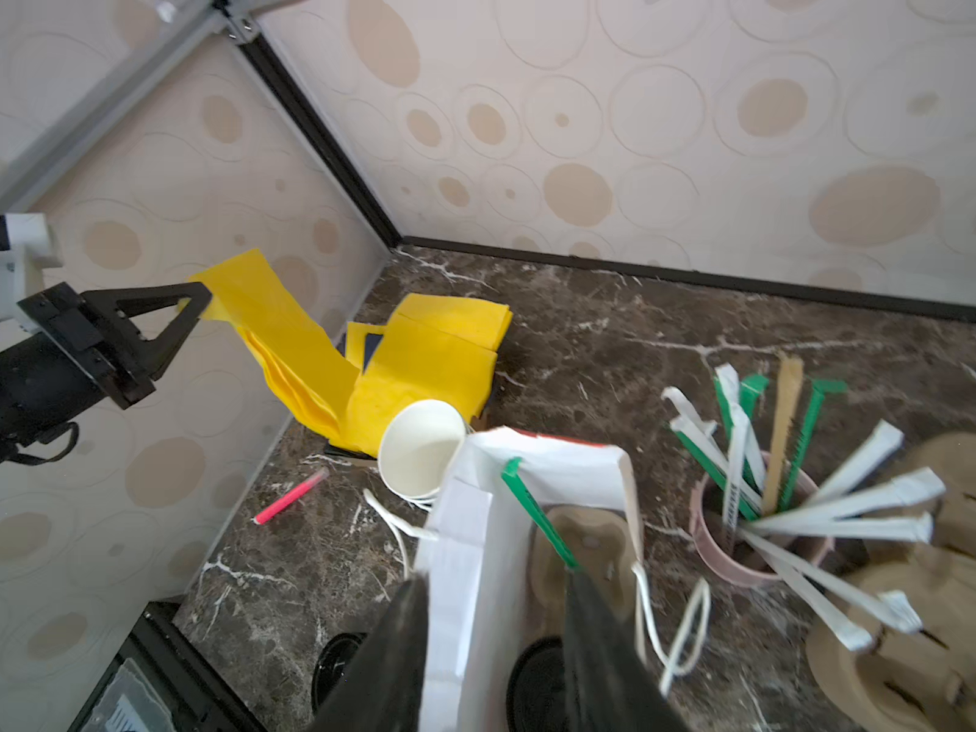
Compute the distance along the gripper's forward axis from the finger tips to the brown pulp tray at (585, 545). Still 26.0 centimetres.
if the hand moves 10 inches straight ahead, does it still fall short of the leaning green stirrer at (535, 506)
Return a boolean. False
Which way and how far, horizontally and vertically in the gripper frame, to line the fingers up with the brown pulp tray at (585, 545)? In the gripper's frame, pointing the fingers straight at the brown pulp tray at (585, 545) calls for a shift of 9.8 centimetres to the right and 28.2 centimetres down.
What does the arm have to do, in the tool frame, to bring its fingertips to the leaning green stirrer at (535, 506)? Go 3.4 centimetres to the right, 17.8 centimetres down and 20.8 centimetres forward.
